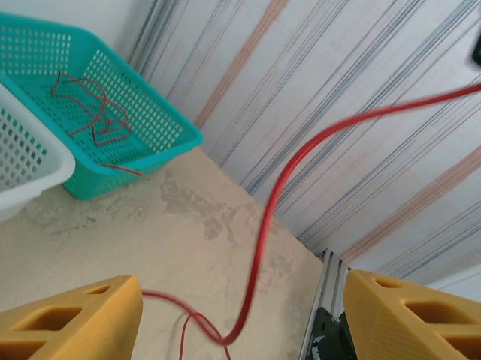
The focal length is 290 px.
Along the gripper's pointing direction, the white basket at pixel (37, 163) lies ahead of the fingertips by ten inches.
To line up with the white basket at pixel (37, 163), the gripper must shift left.
